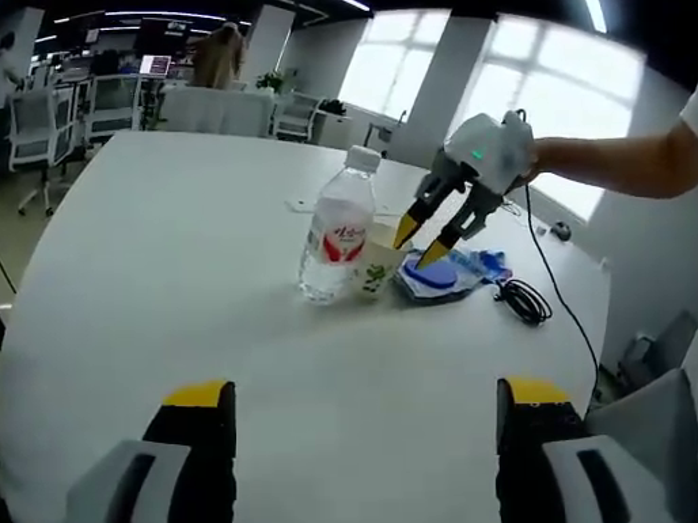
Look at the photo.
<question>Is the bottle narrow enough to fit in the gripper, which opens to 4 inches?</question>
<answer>Yep</answer>
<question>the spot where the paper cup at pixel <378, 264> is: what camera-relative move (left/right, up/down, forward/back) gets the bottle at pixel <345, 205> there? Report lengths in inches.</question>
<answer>Right: 1.3 inches, down: 2.2 inches, forward: 2.6 inches</answer>
